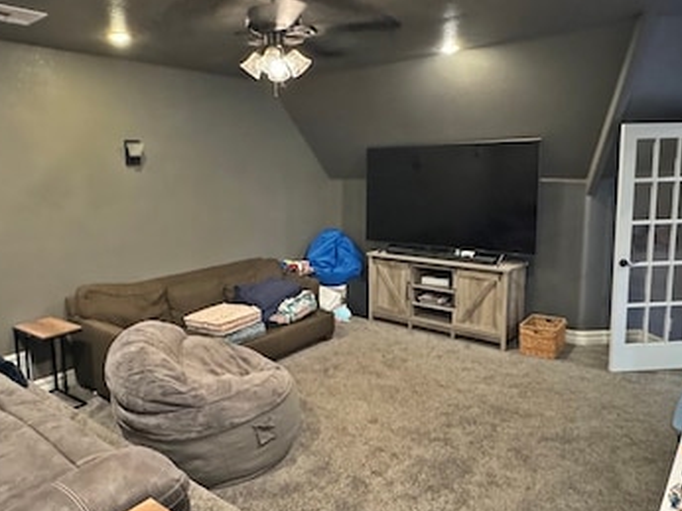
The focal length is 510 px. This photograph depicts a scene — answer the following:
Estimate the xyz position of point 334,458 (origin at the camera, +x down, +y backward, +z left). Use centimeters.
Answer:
(114, -292, 6)

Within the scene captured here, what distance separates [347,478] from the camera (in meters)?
2.75

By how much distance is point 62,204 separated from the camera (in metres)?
3.63

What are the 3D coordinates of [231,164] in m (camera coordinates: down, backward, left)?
(-0.90, -4.87, 1.10)

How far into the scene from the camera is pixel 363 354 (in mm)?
4562

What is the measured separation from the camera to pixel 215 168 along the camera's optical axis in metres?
4.72

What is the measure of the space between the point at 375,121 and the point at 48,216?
3106mm

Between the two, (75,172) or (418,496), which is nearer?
(418,496)

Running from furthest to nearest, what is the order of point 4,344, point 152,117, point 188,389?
point 152,117
point 4,344
point 188,389

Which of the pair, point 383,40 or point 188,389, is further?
point 383,40

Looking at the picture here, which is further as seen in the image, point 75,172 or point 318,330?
point 318,330

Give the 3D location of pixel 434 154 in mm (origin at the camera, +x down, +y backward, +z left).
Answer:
(-986, -5021, -869)

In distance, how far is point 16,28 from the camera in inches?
115

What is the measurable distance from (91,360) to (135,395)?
1.17 meters

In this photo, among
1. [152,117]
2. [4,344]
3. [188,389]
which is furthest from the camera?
[152,117]

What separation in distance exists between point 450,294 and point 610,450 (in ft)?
7.06

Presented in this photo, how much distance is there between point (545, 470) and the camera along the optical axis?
2926 mm

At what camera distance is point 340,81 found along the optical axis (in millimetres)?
4686

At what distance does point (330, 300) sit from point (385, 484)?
2.74 meters

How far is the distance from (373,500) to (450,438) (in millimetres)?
785

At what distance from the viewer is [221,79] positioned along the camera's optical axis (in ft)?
15.2

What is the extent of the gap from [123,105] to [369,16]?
214 centimetres

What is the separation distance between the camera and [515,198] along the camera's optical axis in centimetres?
467
